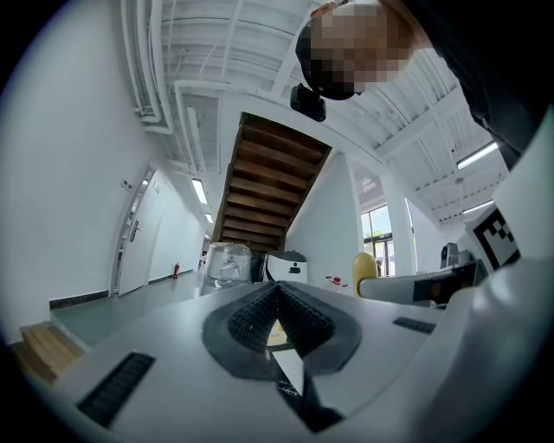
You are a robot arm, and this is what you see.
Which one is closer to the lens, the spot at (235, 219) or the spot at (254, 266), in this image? Closer: the spot at (254, 266)
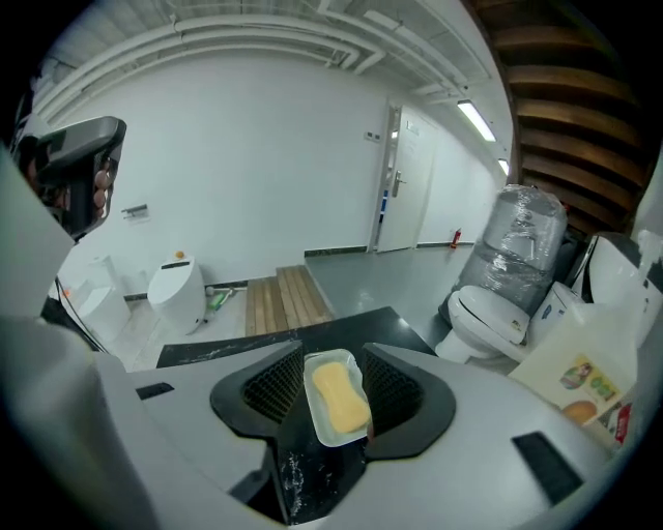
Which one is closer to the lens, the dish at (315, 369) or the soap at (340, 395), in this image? Closer: the soap
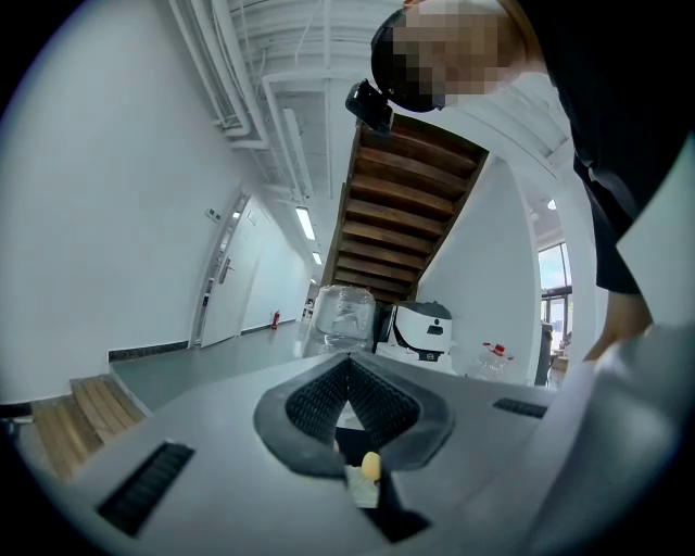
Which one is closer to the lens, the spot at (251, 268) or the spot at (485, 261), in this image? Closer: the spot at (485, 261)
